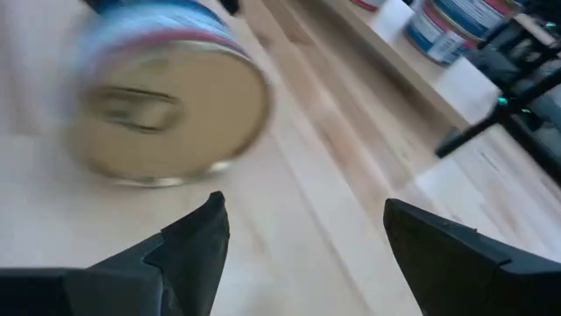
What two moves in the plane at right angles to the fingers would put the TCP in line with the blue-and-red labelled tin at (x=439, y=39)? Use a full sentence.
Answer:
To point right at the blue-and-red labelled tin at (x=439, y=39), I need to shift 0.161 m to the right and 0.073 m up.
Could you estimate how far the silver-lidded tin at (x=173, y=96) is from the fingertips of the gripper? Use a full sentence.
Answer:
The gap from the gripper tips to the silver-lidded tin at (x=173, y=96) is around 0.072 m.
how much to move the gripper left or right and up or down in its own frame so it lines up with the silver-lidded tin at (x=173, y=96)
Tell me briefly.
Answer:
Shift 0.057 m to the left and 0.039 m up.
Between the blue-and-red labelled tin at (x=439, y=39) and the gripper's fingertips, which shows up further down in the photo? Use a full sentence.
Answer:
In the photo, the gripper's fingertips appear further down.
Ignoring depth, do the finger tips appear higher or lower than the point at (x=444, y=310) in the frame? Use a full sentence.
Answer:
The finger tips are higher in the frame.
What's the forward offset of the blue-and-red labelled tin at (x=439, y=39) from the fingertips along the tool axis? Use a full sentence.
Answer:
The blue-and-red labelled tin at (x=439, y=39) lies ahead of the gripper tips, along the gripper axis, by 0.249 m.
